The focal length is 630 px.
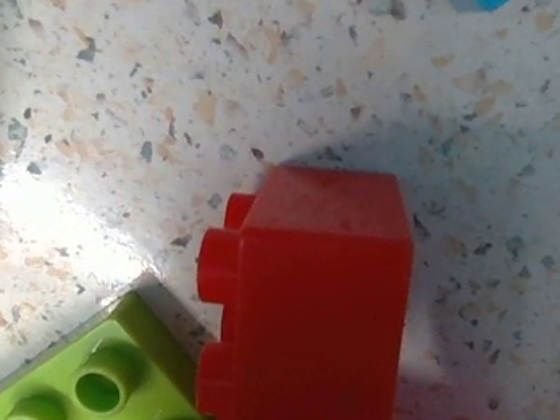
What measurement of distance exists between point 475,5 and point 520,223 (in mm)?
37

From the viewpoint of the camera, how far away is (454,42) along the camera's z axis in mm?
90

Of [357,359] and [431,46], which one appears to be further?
[431,46]

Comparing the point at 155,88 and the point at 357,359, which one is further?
the point at 155,88

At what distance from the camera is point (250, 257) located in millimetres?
68

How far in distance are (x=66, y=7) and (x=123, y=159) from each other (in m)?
0.024

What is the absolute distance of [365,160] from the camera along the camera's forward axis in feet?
0.317

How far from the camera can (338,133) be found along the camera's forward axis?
0.314 feet

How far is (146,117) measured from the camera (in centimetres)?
9.8

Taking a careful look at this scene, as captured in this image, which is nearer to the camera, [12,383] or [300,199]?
[300,199]

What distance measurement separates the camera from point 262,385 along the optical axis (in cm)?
7.2

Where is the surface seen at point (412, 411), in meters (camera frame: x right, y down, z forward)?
(0.023, 0.035, 0.109)

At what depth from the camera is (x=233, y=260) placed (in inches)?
3.04

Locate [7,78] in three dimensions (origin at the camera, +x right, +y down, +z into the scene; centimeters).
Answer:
(-4.2, -2.0, 9.9)

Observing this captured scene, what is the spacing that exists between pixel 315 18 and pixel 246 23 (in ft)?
0.033

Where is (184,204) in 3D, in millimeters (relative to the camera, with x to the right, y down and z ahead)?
(-15, -1, 102)

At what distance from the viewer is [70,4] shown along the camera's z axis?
9.5cm

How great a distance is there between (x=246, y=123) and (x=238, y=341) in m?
0.038

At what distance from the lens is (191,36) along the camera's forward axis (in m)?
0.094

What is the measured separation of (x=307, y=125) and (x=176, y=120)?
2.0cm

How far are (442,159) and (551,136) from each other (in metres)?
0.016
